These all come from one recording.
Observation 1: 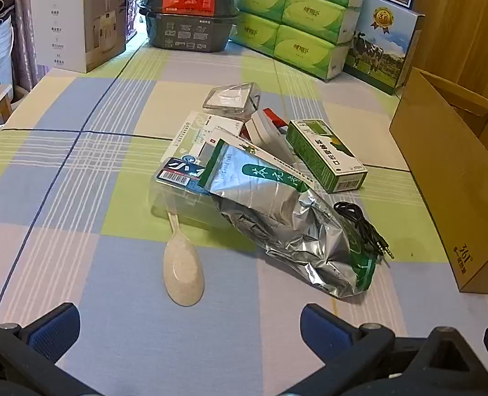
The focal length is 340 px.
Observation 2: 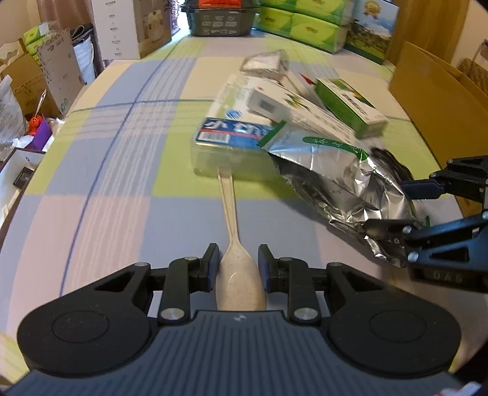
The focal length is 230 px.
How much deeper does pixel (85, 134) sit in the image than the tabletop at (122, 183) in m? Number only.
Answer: 0.046
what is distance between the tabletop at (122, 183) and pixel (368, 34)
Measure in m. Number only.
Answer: 0.686
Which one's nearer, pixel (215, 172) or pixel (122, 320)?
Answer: pixel (122, 320)
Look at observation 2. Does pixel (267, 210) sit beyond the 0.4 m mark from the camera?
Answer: No
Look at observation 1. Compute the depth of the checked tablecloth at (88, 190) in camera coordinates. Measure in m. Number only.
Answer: 0.336
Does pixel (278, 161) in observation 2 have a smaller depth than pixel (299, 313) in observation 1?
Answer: Yes
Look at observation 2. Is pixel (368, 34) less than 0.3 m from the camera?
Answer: No
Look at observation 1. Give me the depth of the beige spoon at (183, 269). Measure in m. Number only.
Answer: 0.267
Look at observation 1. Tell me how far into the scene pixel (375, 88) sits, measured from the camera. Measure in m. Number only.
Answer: 0.704
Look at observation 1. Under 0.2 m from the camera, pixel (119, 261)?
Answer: No
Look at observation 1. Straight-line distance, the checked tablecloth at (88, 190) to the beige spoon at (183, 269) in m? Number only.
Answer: 0.151
